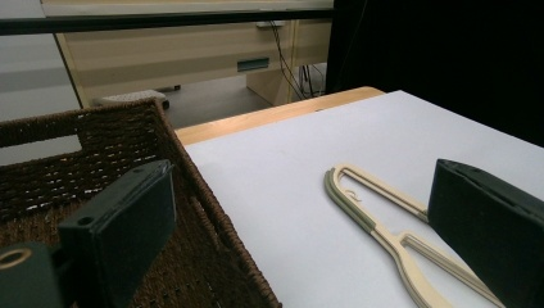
> What's the depth to pixel (184, 293)?
~25.6 cm.
> What is the true 3D distance from pixel (252, 279) to pixel (184, 293)?
~14.2 cm.
> in the picture how much farther away pixel (96, 18) is than pixel (252, 279)
~74.2 cm.
